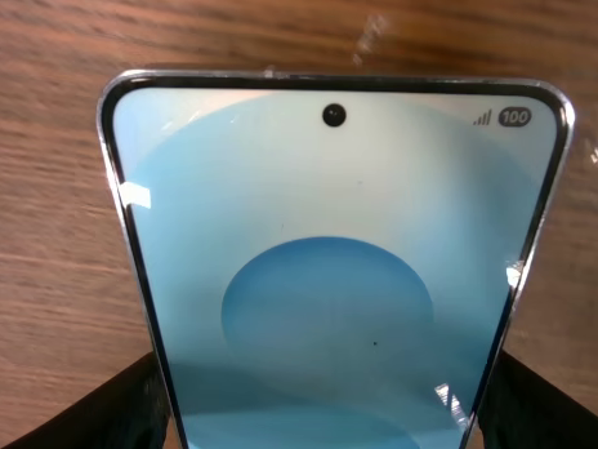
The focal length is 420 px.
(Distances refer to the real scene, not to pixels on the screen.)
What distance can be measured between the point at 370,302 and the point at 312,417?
0.033m

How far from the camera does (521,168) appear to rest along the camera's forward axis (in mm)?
66

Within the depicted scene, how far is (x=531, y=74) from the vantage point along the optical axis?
0.072 meters

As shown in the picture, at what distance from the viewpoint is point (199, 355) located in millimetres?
84

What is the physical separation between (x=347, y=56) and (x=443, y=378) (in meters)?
0.066

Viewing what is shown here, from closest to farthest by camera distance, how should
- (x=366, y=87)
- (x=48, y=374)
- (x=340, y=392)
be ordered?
(x=366, y=87) < (x=340, y=392) < (x=48, y=374)

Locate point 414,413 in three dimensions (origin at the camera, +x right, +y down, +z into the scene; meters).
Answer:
(0.025, 0.041, 0.090)

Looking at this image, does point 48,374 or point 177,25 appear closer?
point 177,25

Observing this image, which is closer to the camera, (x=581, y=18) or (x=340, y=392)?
(x=581, y=18)

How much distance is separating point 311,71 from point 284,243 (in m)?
0.031

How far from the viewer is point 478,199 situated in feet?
0.223

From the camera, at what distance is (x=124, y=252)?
0.095 metres

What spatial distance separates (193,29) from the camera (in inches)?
2.91

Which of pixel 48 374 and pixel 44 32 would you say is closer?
pixel 44 32

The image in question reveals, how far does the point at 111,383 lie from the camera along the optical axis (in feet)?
0.253

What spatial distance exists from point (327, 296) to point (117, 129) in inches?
1.77

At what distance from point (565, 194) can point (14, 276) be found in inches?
4.81

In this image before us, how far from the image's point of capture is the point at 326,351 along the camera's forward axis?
0.083m

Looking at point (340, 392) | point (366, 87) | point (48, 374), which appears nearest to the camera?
point (366, 87)

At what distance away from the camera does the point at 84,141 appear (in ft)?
0.278

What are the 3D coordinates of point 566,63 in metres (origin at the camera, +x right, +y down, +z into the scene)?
(0.047, -0.028, 0.070)

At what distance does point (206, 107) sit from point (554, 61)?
0.197ft

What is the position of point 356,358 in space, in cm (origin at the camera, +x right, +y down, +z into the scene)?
(1.2, 2.7, 8.3)
